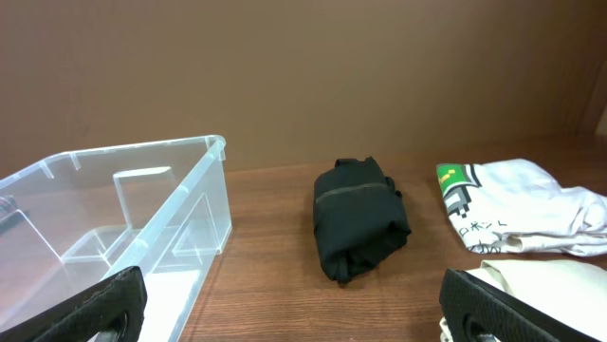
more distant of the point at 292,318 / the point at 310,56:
the point at 310,56
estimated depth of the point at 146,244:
22.8 cm
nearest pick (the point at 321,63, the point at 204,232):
the point at 204,232
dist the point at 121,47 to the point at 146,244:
46.1 cm
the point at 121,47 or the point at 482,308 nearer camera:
the point at 482,308
